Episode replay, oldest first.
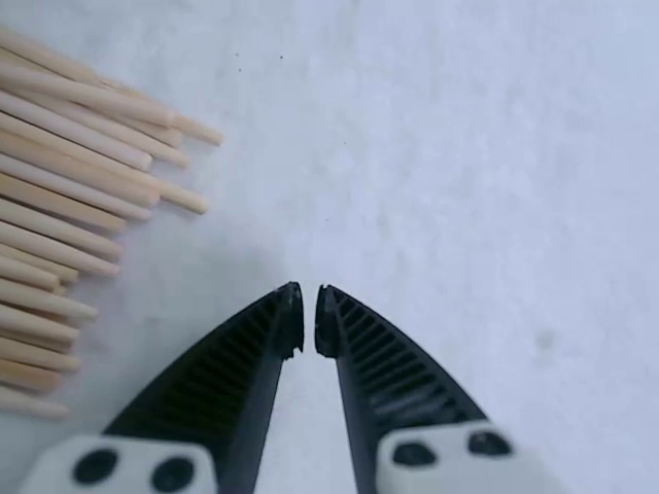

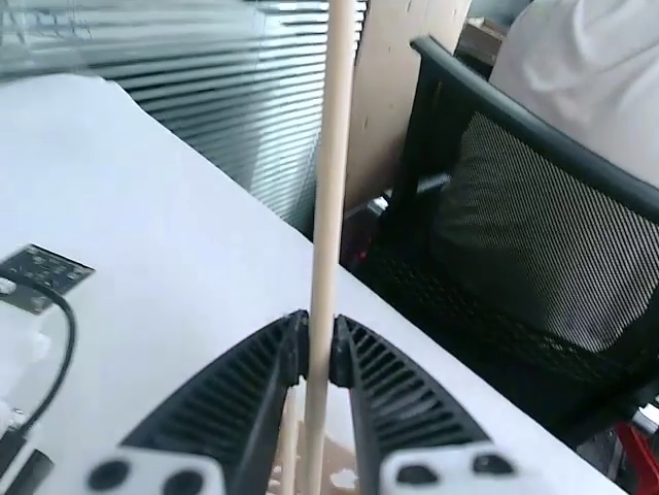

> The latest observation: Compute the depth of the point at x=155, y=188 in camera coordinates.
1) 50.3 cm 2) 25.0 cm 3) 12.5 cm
1)
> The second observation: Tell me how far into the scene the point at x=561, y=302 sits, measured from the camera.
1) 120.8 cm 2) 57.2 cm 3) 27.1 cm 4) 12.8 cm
2)
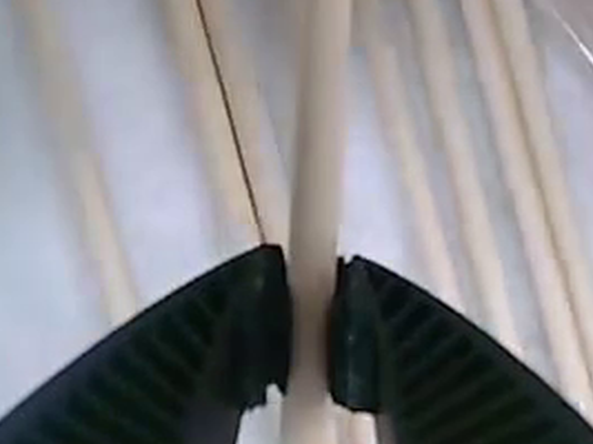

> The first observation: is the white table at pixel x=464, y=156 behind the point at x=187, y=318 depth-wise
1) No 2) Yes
2)
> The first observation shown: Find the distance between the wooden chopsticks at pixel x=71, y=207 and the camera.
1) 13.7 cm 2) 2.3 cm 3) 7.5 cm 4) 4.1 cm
1)
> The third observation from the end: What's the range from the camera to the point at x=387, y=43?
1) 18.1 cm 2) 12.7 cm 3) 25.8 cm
1)
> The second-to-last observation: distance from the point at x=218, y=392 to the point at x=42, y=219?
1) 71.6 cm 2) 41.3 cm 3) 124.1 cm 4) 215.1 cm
2)
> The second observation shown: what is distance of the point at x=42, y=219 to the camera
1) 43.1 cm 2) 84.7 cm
1)
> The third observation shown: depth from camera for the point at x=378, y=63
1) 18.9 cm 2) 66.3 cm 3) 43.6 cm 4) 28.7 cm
1)
